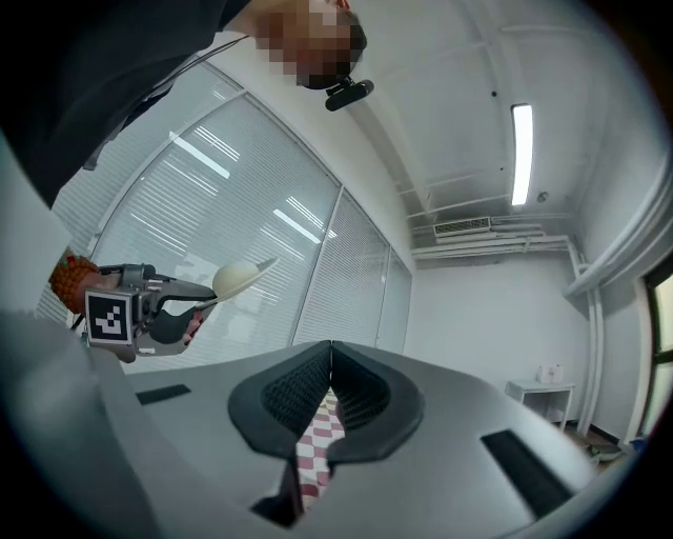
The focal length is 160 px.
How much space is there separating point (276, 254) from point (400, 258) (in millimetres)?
1934

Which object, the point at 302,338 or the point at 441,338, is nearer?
the point at 302,338

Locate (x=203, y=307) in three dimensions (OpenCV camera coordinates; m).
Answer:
(-0.198, 0.061, 0.192)

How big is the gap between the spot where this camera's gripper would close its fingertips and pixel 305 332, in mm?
977

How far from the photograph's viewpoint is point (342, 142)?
139.0cm

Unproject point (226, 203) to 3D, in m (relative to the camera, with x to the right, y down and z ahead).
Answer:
(-0.551, -0.319, 0.677)

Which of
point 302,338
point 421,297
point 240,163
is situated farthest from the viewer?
point 421,297

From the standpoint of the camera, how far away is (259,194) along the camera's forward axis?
2.655ft

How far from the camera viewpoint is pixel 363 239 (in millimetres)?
1585

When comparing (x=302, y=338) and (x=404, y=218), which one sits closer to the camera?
(x=302, y=338)

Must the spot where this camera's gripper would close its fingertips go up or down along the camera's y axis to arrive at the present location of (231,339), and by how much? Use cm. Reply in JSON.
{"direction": "down", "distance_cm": 30.2}

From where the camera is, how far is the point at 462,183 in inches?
72.97

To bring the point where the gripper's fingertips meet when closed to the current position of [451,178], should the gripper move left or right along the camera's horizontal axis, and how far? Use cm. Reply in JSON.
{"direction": "right", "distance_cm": 171.1}

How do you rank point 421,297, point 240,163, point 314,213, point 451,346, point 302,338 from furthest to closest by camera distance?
point 421,297 > point 451,346 > point 314,213 > point 302,338 > point 240,163

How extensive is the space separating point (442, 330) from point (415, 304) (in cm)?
64.6

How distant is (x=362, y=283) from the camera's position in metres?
1.511

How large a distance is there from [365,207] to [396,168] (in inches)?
47.88

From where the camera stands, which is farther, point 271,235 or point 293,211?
point 293,211

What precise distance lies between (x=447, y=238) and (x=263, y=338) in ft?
9.370

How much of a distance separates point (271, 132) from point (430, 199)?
2.500 meters

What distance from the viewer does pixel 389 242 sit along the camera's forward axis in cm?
202.1

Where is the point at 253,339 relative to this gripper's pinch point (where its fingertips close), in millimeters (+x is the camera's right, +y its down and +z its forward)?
(-425, 330, 633)

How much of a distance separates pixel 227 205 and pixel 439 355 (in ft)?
10.332

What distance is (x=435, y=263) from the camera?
2.825 meters

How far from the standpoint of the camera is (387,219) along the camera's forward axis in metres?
2.035

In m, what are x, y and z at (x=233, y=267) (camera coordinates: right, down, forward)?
(-0.153, 0.002, 0.215)

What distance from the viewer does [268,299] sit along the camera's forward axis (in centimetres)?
82.8
